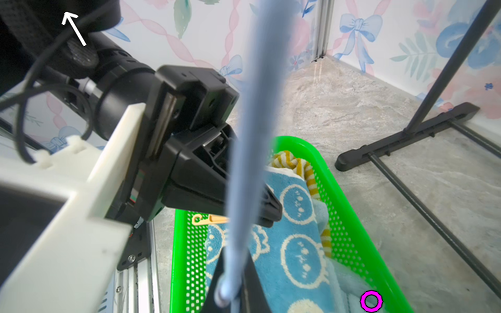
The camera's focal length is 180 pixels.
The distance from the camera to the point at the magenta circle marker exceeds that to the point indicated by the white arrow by ten centimetres.
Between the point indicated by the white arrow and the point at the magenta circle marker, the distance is thirty-three centimetres.
